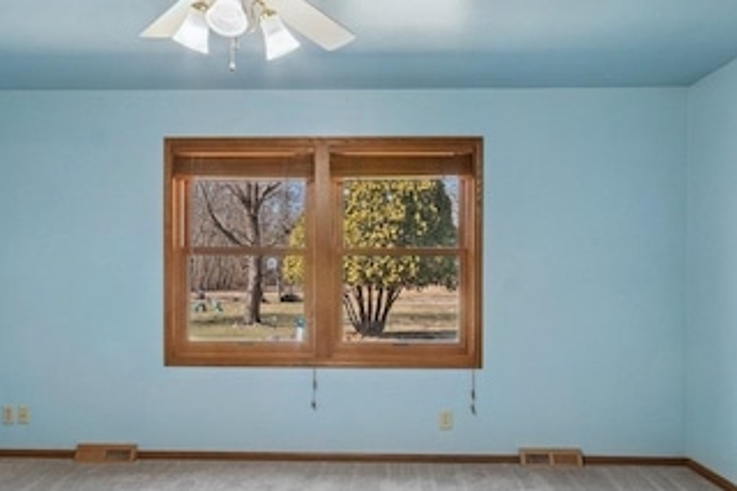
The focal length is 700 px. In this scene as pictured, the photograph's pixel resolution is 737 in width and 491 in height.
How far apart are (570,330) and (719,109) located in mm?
1606

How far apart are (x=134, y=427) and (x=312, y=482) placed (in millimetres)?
1342

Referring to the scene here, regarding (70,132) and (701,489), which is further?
(70,132)

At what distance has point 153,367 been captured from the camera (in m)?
4.60

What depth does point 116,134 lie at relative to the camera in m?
4.68

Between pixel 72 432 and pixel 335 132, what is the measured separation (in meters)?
2.65

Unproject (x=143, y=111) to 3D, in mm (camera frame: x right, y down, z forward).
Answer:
(-1500, -887, 4674)

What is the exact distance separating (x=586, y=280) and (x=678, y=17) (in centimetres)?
182

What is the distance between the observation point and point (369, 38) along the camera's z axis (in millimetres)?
3532

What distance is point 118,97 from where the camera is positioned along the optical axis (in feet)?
15.4

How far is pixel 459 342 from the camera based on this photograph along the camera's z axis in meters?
4.69

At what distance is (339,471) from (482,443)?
96 centimetres

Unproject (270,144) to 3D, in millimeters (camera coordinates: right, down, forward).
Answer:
(-655, -672, 4680)

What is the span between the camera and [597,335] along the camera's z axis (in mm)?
4544

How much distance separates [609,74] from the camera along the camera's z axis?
4.27m

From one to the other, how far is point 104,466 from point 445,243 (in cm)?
265

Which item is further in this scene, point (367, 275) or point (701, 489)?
point (367, 275)

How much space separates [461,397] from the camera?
4517 millimetres

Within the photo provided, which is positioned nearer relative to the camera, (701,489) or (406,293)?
(701,489)

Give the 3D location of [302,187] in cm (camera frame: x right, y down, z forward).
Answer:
(-44, -38, 473)

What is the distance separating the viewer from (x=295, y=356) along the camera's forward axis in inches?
182
